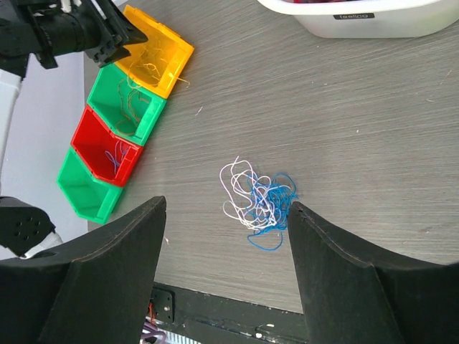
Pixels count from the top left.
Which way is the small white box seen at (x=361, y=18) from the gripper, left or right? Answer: Right
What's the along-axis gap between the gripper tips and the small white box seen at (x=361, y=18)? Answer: Around 27.1 centimetres
